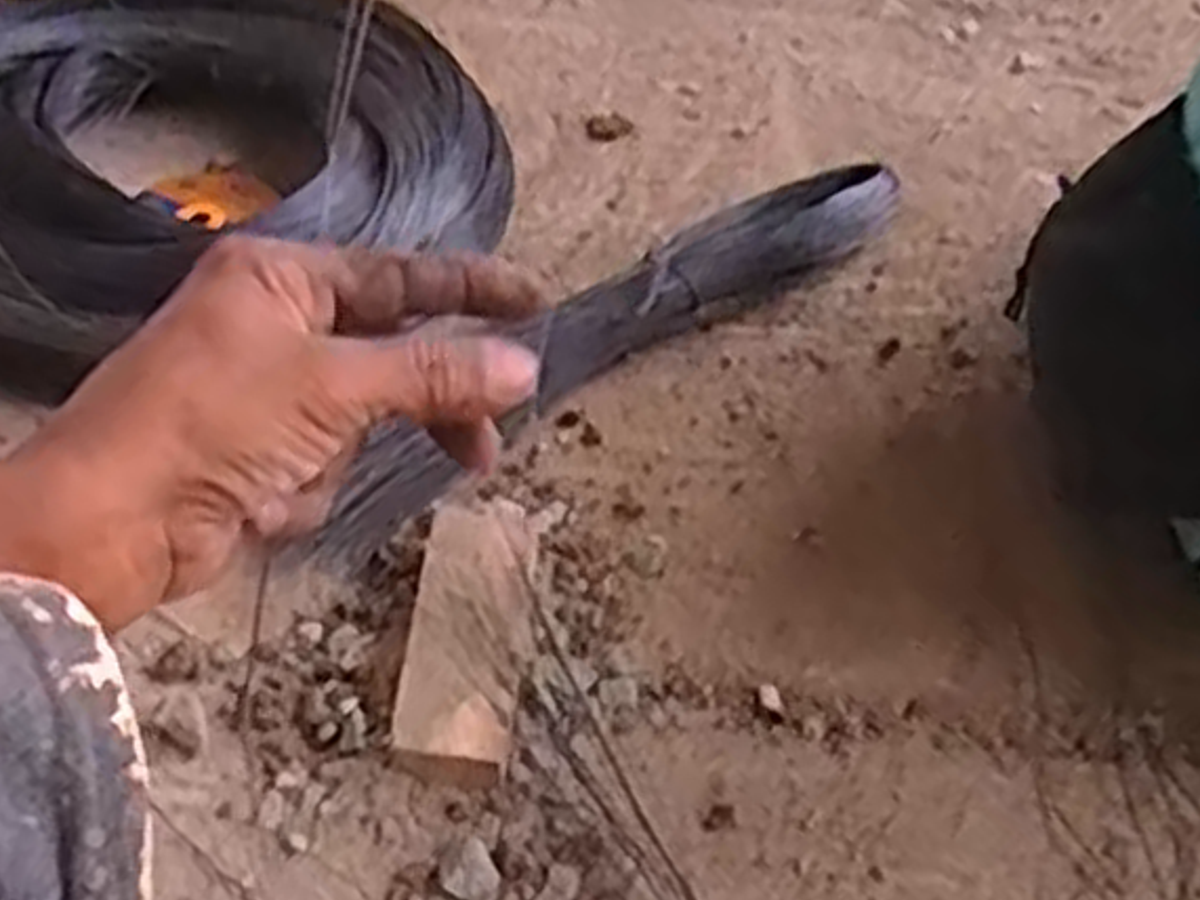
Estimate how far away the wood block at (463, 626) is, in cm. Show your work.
Opposite edges: (500, 501), (443, 780)
Real size ≈ 14.1 cm
Size in pixels = √((500 - 443)² + (780 - 501)²) = 285 px
Focal length ≈ 1480 px
Distance = focal length · real size / size in pixels = 1480 · 14.1 / 285 = 73.2 cm
